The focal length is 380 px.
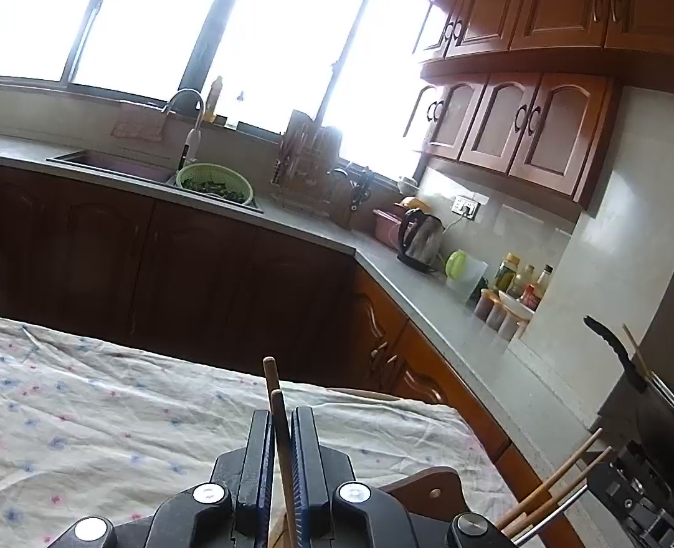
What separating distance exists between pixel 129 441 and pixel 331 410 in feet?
0.89

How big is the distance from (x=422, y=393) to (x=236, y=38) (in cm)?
181.0

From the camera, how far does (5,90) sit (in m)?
1.20

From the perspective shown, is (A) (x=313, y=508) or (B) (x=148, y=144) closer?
(A) (x=313, y=508)

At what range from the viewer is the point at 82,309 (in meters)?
1.17

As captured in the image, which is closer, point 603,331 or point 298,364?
point 603,331

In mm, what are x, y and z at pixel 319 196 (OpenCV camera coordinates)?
(-73, -345, 1684)

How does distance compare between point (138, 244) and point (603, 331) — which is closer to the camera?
point (603, 331)

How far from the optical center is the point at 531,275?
1.26 metres

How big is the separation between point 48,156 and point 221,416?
128.1cm

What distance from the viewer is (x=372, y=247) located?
5.058 feet

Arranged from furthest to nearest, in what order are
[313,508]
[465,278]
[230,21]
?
1. [230,21]
2. [465,278]
3. [313,508]

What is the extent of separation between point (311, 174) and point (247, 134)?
352mm

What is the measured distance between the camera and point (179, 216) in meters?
1.17

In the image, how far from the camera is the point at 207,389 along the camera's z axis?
426 millimetres

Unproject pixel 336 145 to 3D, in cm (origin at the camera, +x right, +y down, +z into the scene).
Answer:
(1.2, -58.9, 170.2)

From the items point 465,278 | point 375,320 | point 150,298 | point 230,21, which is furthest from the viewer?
point 230,21

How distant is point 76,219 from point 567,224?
1685mm

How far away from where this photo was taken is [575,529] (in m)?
0.40

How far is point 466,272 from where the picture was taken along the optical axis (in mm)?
1343

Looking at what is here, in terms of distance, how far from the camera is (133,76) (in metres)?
1.56

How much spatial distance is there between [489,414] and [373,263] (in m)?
0.70

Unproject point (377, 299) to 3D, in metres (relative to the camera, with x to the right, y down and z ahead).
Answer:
(0.125, 0.076, 1.176)
